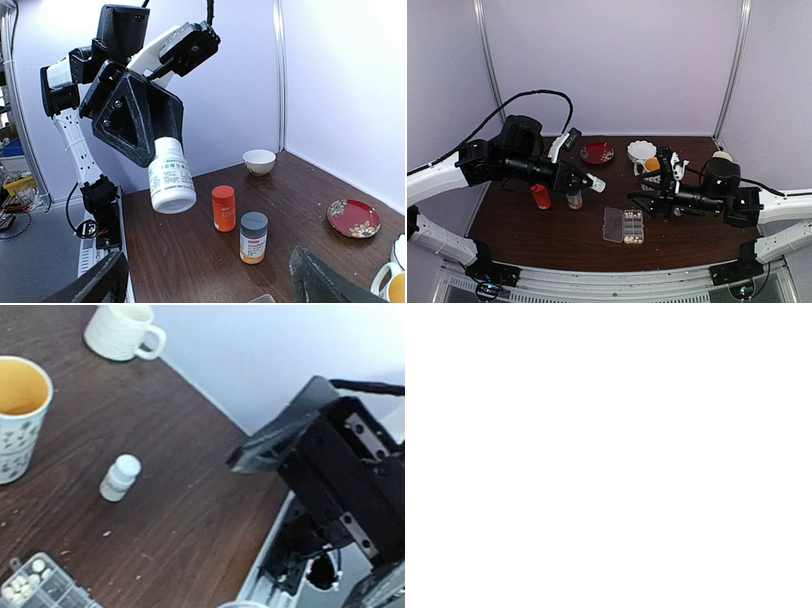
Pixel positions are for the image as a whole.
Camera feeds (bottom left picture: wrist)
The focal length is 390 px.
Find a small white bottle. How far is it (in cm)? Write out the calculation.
Location: (122, 476)
Opposite edges: (107, 470), (131, 486)
Span in pixels = √((131 − 107)² + (486 − 470)²) = 29 px
Physical span ≈ 3.5 cm
Distance = focal length × physical span ÷ span in pixels = 390 × 3.5 ÷ 29 = 47.1 cm
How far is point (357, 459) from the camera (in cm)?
22.5
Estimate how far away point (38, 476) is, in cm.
42.9
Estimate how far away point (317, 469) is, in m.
0.24
